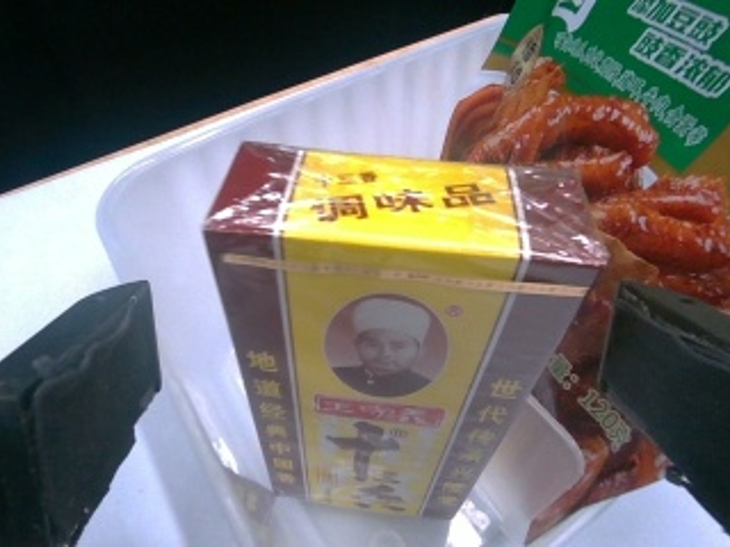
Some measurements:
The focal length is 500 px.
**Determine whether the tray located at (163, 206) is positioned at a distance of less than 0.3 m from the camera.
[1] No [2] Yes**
2

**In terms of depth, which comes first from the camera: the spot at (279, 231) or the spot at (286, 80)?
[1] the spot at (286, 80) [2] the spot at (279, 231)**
2

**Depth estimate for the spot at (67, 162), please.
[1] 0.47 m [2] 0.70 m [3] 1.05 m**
3

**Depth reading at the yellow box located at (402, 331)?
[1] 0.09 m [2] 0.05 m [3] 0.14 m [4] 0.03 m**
1

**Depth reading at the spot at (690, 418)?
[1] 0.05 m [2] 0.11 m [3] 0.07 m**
3

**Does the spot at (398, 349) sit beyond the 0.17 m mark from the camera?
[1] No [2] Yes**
1

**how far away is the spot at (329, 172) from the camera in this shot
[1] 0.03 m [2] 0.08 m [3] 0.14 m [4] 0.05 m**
2

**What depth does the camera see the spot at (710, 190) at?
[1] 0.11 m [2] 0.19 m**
1

